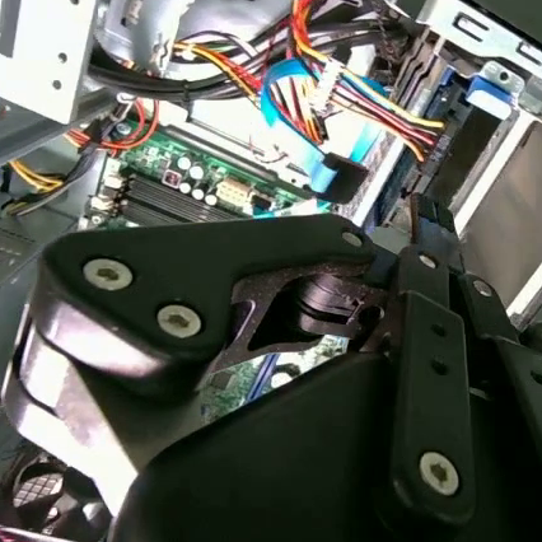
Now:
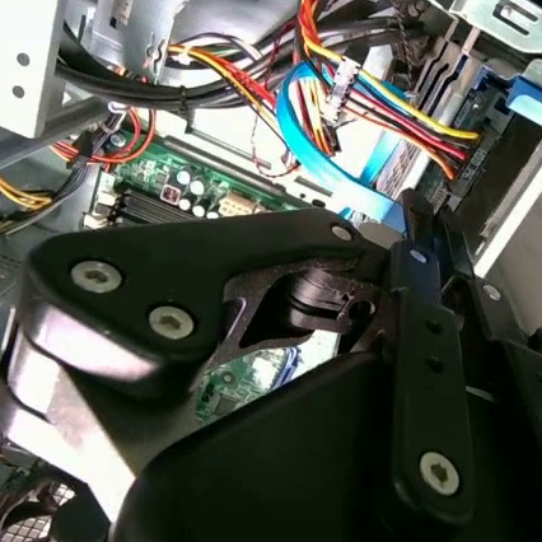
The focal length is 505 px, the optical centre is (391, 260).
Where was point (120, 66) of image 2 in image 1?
[129, 61]
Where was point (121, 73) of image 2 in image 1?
[129, 66]
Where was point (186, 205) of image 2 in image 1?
[186, 188]
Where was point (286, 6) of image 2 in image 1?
[279, 7]
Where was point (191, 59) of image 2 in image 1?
[194, 55]
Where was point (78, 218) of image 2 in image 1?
[85, 200]
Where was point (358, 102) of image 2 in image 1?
[343, 96]
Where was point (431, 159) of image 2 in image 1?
[405, 145]
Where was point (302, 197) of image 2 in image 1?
[293, 182]
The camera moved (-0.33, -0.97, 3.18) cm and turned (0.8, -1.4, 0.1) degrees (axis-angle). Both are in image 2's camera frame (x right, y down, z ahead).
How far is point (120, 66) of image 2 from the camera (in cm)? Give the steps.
Match in image 1: (129, 61)
Lens distortion: small
With the camera's turn undone = (129, 61) rotated by (-0.8, 1.4, -0.1) degrees = (145, 72)
Disparity in x = 145 − 120 = 25 px
Pixels from centre = 145 − 391 = -246 px
Depth = (focal length × move right − pixels from centre × move ahead) ÷ disparity = (505 × (-0.33) − (-246) × 3.18) ÷ 25 = (-166.65 − (-782.28)) ÷ 25 = 615.63 ÷ 25 = 24.6 cm
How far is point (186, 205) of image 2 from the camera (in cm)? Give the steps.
Match in image 1: (186, 188)
Lens distortion: small
With the camera's turn undone = (186, 188) rotated by (-0.8, 1.4, -0.1) degrees = (200, 196)
Disparity in x = 200 − 186 = 14 px
Pixels from centre = 200 − 391 = -191 px
Depth = (focal length × move right − pixels from centre × move ahead) ÷ disparity = (505 × (-0.33) − (-191) × 3.18) ÷ 14 = (-166.65 − (-607.38)) ÷ 14 = 440.73 ÷ 14 = 31.5 cm
